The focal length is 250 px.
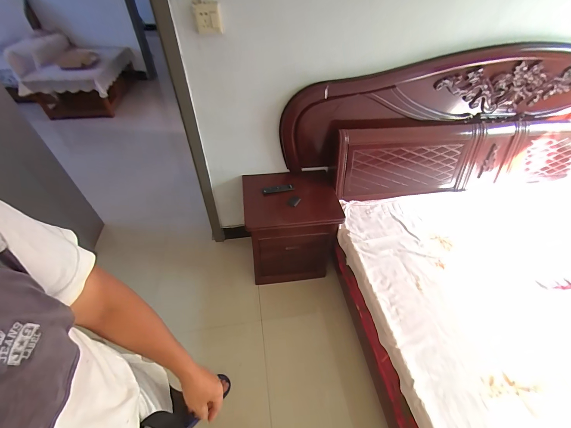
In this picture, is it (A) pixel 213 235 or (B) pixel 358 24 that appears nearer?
(B) pixel 358 24

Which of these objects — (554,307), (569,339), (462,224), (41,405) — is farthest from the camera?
(462,224)

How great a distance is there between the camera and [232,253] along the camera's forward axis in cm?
167.2

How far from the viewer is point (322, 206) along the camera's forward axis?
122.8 cm

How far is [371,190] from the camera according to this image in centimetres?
141.0

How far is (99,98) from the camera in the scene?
7.164 ft

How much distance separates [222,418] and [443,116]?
71.39 inches

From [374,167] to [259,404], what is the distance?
1.28 meters

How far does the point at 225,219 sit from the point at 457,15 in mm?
1512

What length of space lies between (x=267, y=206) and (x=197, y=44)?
2.274ft

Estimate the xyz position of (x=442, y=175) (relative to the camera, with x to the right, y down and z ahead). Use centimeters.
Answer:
(90.3, -22.0, 143.9)

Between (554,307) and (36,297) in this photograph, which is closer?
(36,297)

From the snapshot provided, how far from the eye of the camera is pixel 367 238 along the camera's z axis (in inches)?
48.37

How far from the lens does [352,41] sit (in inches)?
44.38

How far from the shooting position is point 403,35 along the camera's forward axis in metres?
1.13

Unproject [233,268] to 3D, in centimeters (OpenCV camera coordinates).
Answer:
(-33.4, 35.3, 160.5)

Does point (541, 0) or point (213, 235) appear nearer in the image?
point (541, 0)

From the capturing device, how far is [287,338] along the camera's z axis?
1343 mm

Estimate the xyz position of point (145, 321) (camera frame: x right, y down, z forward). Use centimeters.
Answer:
(-22.5, 17.4, 40.2)

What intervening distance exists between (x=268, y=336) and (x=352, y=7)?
148.0cm

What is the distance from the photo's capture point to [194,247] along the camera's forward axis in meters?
1.70

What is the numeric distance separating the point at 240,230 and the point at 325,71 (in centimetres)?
110.9

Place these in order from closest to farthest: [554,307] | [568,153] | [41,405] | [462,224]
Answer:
[41,405] < [554,307] < [462,224] < [568,153]
